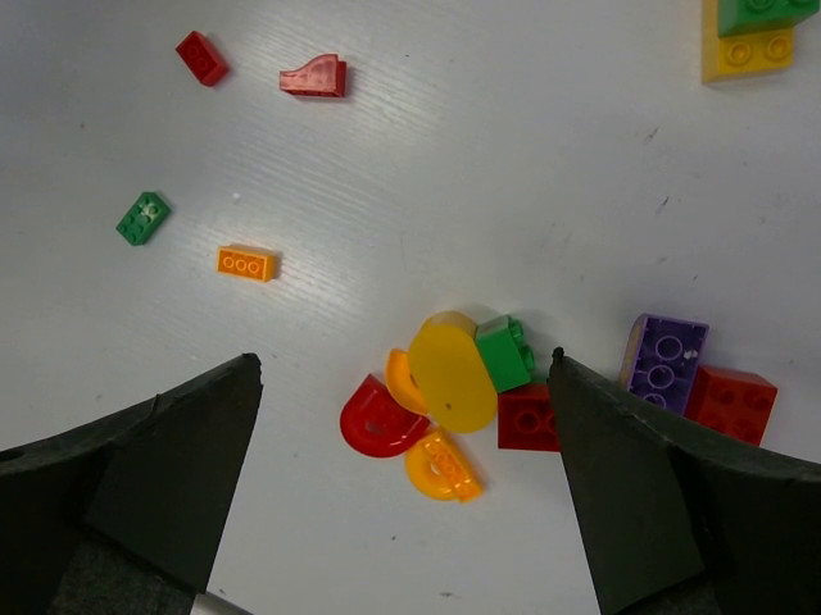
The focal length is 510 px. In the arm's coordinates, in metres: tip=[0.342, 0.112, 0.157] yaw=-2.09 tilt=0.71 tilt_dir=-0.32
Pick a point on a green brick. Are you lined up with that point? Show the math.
Green brick: at (508, 359)
Where the gripper would land if lowered vertically: (456, 290)
Error right in the picture ≈ 0.030 m
Error up in the picture ≈ -0.031 m
Picture right, in the arm's axes = (cos(yaw), sin(yaw)) = (cos(-2.09), sin(-2.09)) = (-0.496, -0.868)
Picture up, in the arm's axes = (-sin(yaw), cos(yaw)) = (0.868, -0.496)
Move = error right × picture right + error up × picture up = 0.030 × (-0.496, -0.868) + (-0.031) × (0.868, -0.496) = (-0.042, -0.011) m
New position = tip + move = (0.342, 0.112) + (-0.042, -0.011) = (0.300, 0.101) m
Length of the move = √((-0.042)² + (-0.011)²) = 0.043 m
Lined up (within 0.02 m)? 0.043 ≥ 0.02, so no
